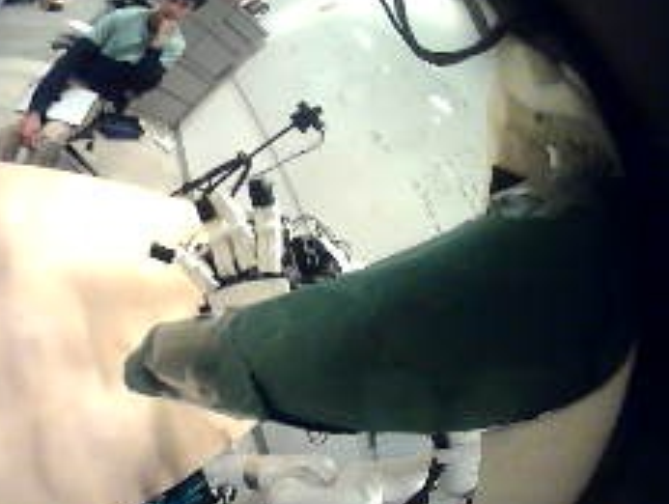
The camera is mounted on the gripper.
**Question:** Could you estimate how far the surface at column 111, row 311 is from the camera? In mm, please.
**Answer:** approx. 254mm

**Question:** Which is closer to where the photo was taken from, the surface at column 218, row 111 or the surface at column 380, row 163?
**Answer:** the surface at column 380, row 163

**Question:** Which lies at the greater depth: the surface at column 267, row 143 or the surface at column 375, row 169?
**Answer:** the surface at column 375, row 169

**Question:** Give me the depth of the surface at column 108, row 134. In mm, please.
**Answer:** approx. 908mm

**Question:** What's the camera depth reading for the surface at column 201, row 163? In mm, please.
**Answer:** approx. 1550mm

